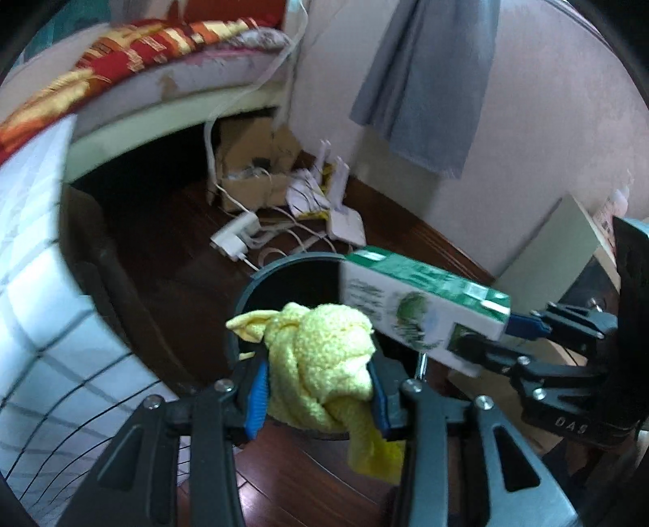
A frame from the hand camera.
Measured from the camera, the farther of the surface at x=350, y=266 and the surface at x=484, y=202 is the surface at x=484, y=202.
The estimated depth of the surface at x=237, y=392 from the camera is 76 millimetres.
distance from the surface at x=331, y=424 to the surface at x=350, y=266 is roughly 126 millimetres
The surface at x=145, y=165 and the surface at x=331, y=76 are 745 millimetres apart.
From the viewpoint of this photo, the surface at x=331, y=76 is 615 millimetres away.
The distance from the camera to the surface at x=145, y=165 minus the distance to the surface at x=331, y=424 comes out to 624 millimetres.
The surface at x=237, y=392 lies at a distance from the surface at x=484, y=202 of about 742 millimetres.
